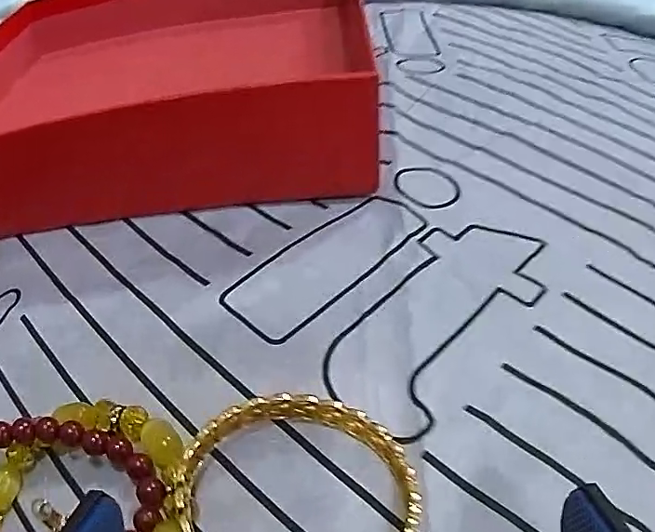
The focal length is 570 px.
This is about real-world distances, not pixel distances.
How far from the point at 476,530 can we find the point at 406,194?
12.9 cm

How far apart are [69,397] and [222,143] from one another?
0.100 m

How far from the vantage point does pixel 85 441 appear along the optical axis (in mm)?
142

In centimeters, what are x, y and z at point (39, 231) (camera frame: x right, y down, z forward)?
(-12.0, -1.8, 22.1)

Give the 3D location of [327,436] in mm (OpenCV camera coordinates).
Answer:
(0, 45, 148)

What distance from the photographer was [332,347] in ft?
0.553

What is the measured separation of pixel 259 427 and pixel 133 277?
0.258 ft

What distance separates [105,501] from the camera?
0.328ft

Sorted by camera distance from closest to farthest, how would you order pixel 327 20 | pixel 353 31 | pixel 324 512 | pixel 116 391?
pixel 324 512
pixel 116 391
pixel 353 31
pixel 327 20

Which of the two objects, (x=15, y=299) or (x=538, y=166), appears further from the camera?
(x=538, y=166)

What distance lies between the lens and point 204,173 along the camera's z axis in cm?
20.7

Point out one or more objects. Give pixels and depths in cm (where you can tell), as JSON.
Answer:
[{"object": "dark red bead bracelet", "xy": [44, 442]}, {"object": "open red box", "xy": [155, 153], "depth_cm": 19.9}]

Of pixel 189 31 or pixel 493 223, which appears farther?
pixel 189 31

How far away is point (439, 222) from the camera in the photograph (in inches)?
8.13

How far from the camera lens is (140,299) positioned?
0.618ft

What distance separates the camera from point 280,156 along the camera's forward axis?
0.203 metres

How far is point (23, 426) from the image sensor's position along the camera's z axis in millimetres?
142

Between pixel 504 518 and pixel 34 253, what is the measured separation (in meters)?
0.195
